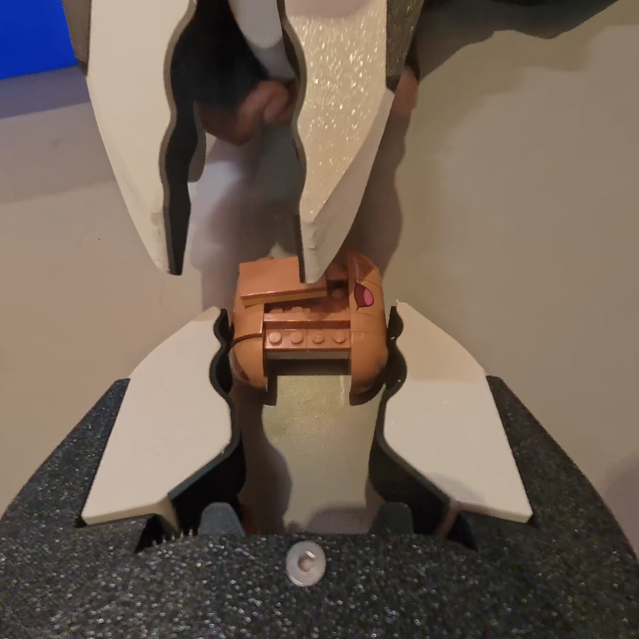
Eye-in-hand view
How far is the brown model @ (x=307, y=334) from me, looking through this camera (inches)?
5.0 inches
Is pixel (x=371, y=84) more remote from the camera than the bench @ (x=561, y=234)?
no
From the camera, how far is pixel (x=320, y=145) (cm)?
9.3 centimetres
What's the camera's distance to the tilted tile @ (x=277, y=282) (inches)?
4.9 inches
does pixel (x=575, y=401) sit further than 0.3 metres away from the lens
no
